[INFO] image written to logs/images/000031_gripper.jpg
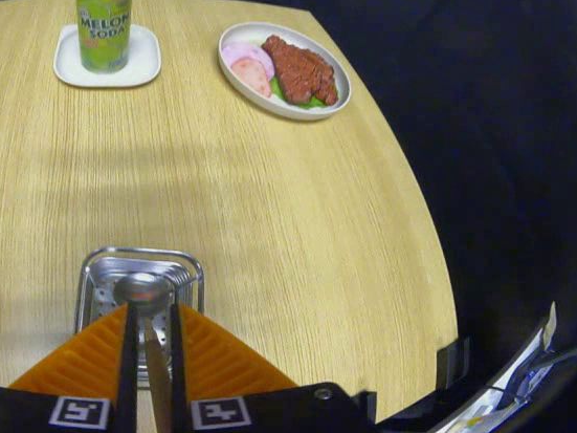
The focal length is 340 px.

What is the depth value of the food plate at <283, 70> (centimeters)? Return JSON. {"result_cm": 42.3}
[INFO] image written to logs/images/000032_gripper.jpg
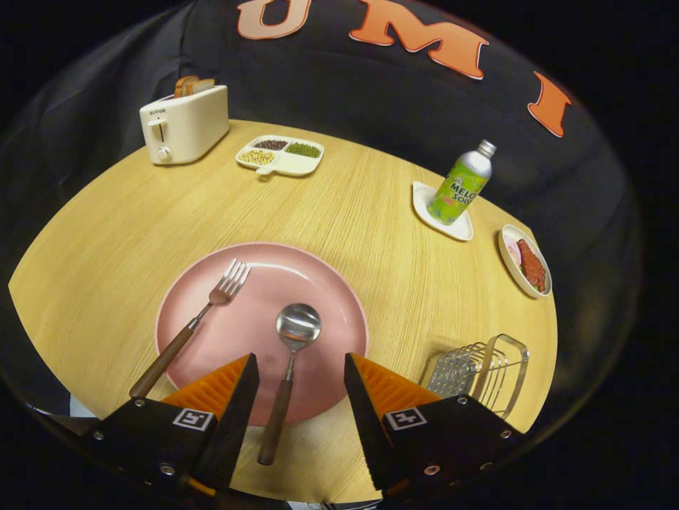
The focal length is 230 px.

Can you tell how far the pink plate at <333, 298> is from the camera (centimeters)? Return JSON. {"result_cm": 25.1}
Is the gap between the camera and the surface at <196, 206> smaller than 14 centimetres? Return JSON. {"result": false}
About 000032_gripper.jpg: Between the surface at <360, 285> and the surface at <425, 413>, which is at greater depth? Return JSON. {"result": "surface at <360, 285>"}
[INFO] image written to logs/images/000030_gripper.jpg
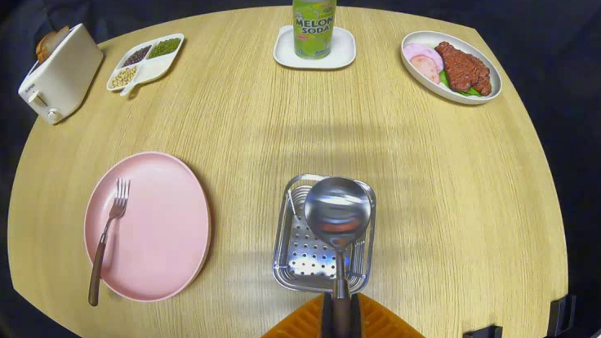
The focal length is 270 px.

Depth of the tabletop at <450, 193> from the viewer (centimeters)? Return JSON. {"result_cm": 30.6}
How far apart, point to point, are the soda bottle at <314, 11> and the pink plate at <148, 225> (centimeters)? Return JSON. {"result_cm": 39.5}
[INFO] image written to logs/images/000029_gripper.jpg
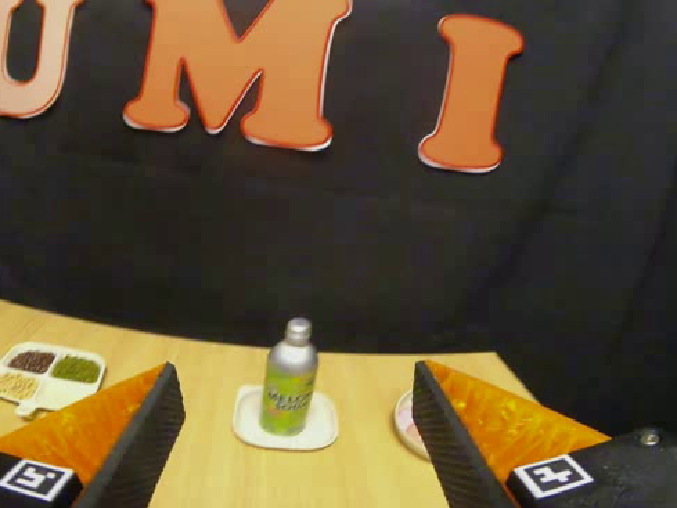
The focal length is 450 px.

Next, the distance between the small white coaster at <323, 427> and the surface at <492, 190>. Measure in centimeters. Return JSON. {"result_cm": 52.8}
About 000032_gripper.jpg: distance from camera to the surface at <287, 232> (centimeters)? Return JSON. {"result_cm": 31.1}
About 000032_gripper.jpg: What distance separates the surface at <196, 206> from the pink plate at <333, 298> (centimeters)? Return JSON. {"result_cm": 26.1}
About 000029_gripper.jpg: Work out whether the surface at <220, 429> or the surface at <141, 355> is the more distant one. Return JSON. {"result": "surface at <141, 355>"}
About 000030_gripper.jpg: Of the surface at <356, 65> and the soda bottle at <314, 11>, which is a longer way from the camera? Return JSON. {"result": "surface at <356, 65>"}
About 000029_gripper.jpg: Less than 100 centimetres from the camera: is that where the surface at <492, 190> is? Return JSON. {"result": true}
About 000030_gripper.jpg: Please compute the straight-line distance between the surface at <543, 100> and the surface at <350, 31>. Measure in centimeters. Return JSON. {"result_cm": 51.7}
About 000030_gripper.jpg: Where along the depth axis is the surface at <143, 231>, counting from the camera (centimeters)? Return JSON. {"result_cm": 30.0}
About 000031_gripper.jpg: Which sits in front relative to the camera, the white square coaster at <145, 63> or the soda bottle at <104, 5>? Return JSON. {"result": "soda bottle"}
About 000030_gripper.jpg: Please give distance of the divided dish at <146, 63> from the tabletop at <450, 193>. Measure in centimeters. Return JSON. {"result_cm": 60.3}
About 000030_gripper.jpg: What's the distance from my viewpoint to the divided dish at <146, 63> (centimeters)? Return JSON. {"result_cm": 44.0}
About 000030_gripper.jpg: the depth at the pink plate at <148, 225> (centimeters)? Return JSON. {"result_cm": 30.3}
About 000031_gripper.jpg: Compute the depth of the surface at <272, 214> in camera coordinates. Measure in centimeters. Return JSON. {"result_cm": 35.9}
